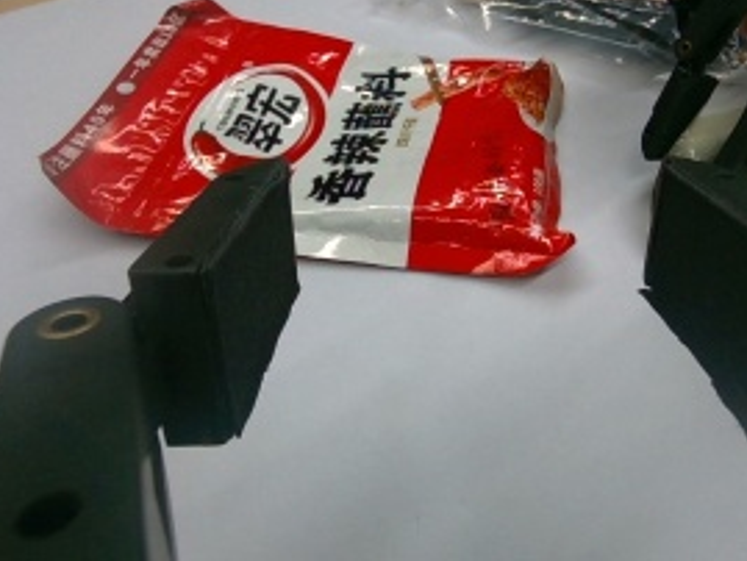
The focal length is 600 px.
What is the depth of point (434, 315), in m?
0.223
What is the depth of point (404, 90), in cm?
31.3
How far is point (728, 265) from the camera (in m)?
0.086
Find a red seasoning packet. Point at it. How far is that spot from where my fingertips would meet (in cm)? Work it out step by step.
Where the fingertips would meet: pixel (462, 202), depth ≈ 10.8 cm
Red seasoning packet: pixel (412, 137), depth ≈ 27.8 cm
Ahead = object depth - fingertip depth = 27.8 - 10.8 = 17.0 cm
Right of the fingertips ≈ -1.5 cm
Down from the fingertips ≈ -3.7 cm
Distance = √(ahead² + right² + down²) = √(17.0² + (-1.5)² + (-3.7)²) = 17.5 cm
